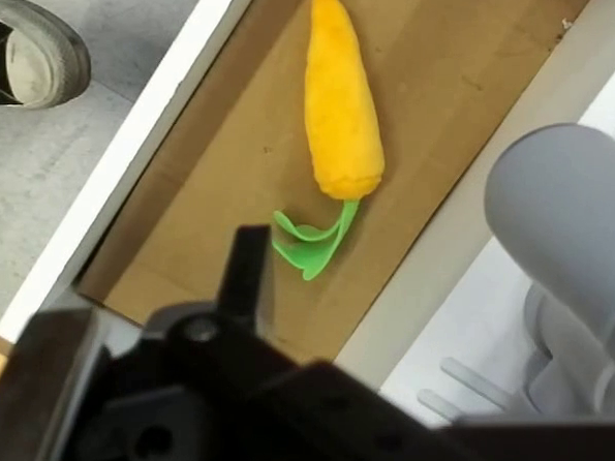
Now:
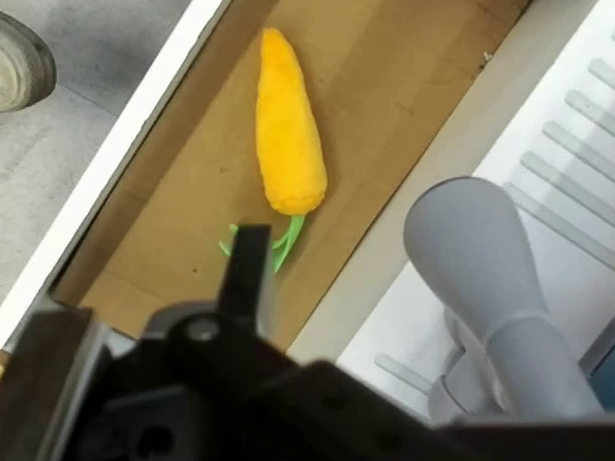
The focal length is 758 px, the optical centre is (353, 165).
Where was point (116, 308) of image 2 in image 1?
[142, 303]
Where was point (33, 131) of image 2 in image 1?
[70, 131]
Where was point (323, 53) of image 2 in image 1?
[380, 18]
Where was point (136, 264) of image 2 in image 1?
[170, 255]
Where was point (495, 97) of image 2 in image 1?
[581, 64]
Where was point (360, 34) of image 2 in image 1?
out of view
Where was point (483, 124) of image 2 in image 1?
[567, 94]
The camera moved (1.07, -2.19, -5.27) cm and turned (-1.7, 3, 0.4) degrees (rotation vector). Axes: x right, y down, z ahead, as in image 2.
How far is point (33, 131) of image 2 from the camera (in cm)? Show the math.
Same point in image 1: (70, 131)
Lens distortion: small
Without the rotation = (70, 131) rotated by (1.7, -3, -0.4) degrees = (23, 110)
Disparity in y = 110 - 131 = -21 px
Pixels from centre = 110 - 165 = -55 px
Depth = (focal length · move down - pixels from centre · move ahead) / disparity = (758 · (-2.19) - (-55) · (-5.27)) / (-21) = (-1660.02 - 289.85) / (-21) = -1949.87 / (-21) = 92.9 cm
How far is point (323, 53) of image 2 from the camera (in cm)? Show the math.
Same point in image 1: (380, 18)
Lens distortion: small
Without the rotation = (380, 18) rotated by (1.7, -3, -0.4) degrees = (339, -5)
Disparity in y = -5 - 53 = -58 px
Pixels from centre = -5 - 165 = -170 px
Depth = (focal length · move down - pixels from centre · move ahead) / disparity = (758 · (-2.19) - (-170) · (-5.27)) / (-58) = (-1660.02 - 895.9) / (-58) = -2555.92 / (-58) = 44.1 cm
